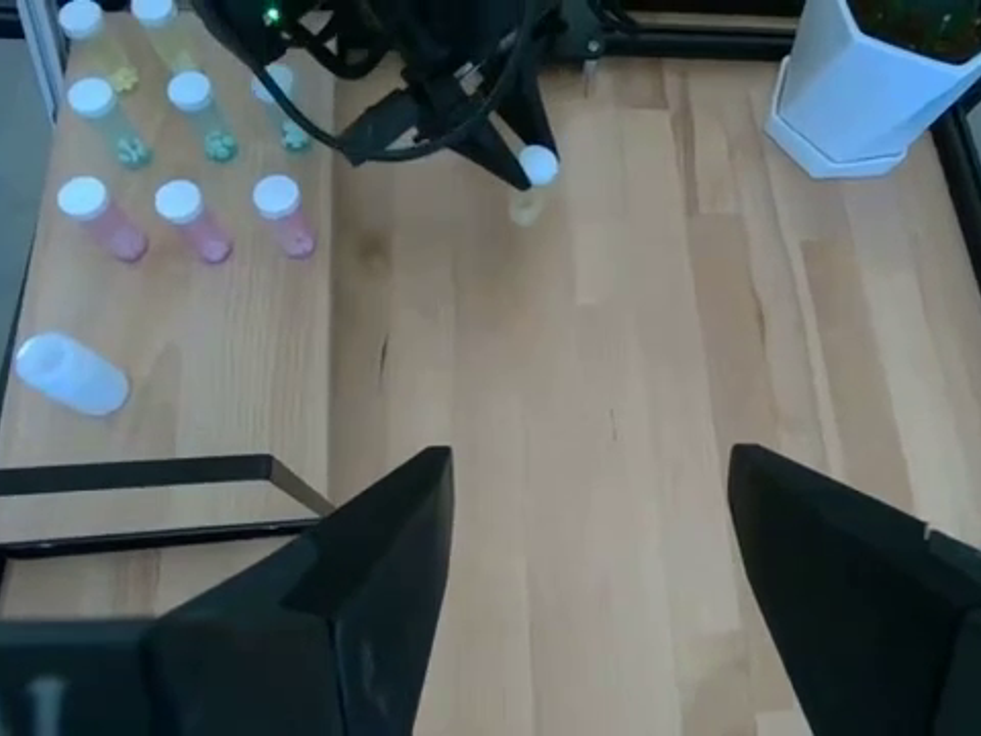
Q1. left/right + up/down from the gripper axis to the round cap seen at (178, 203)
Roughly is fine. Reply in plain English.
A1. Jog 22 cm to the left and 1 cm up.

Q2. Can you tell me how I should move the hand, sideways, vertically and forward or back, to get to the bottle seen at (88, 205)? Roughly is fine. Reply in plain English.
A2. 27 cm to the left, 1 cm up and 30 cm forward.

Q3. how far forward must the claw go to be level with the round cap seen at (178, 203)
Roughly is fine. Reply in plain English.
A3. 30 cm ahead.

